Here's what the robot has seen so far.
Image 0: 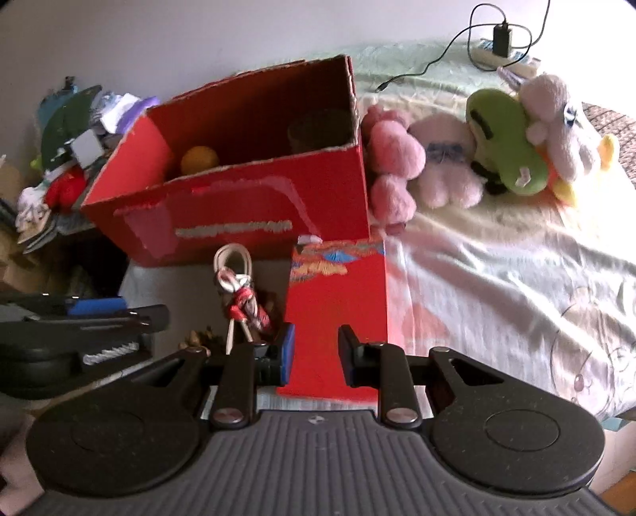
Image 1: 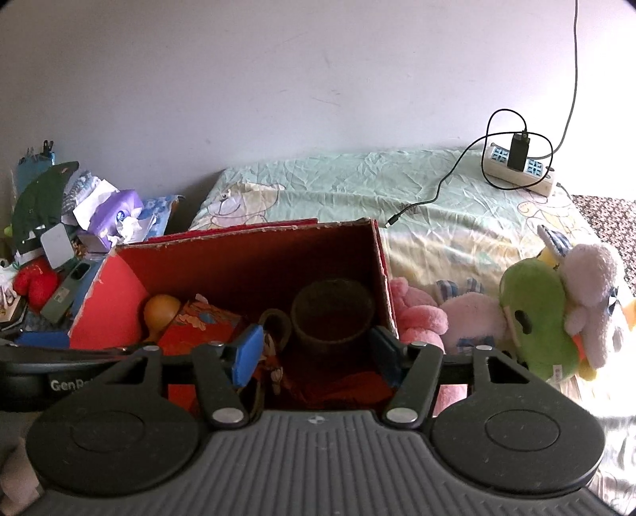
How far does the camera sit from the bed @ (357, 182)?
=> about 0.526 m
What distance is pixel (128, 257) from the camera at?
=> about 0.279 m
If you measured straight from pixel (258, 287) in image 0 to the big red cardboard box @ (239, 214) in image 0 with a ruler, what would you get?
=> about 0.075 m
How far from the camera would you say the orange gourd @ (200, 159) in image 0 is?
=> about 0.326 m
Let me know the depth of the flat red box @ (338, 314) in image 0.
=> about 0.195 m
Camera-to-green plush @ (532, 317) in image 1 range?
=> about 0.211 m
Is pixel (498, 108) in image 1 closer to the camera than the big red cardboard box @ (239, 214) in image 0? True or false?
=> false
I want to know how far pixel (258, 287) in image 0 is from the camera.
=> about 0.266 m
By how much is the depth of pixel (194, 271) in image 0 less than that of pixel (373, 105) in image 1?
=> 0.244 m
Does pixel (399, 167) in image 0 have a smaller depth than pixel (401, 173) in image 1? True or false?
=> true
